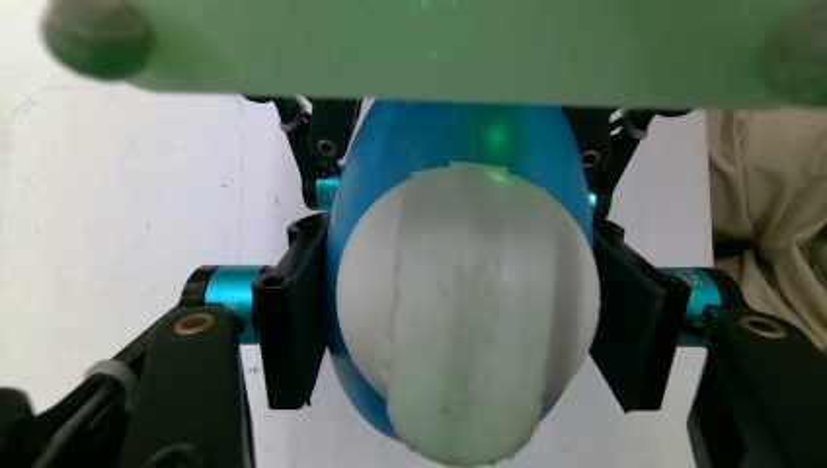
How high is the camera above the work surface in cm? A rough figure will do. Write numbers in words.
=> twenty-seven centimetres
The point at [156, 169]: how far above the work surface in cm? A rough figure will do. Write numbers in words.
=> zero centimetres
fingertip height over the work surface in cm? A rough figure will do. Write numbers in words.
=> sixteen centimetres
